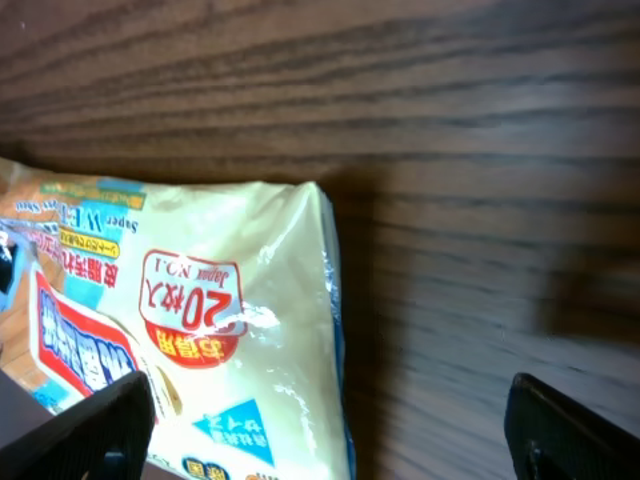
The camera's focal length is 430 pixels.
Estimate depth: point (566, 86).
[A] 8.8 centimeters
[B] 4.4 centimeters
[A] 8.8 centimeters
Figure out whether point (423, 135) or point (99, 46) is nearer the camera.
[A] point (423, 135)
[B] point (99, 46)
[A] point (423, 135)
What's the distance to point (407, 348) from the camera position?
[A] 1.9 centimeters
[B] 3.6 centimeters
[C] 6.8 centimeters
[D] 12.8 centimeters
[D] 12.8 centimeters
distance camera point (270, 284)
[A] 5.6 centimeters
[B] 2.7 centimeters
[C] 23.4 centimeters
[D] 11.4 centimeters
[D] 11.4 centimeters
Please compute the straight-line distance between point (423, 135) and point (426, 196). I need it in centimeters.
1.5 centimeters
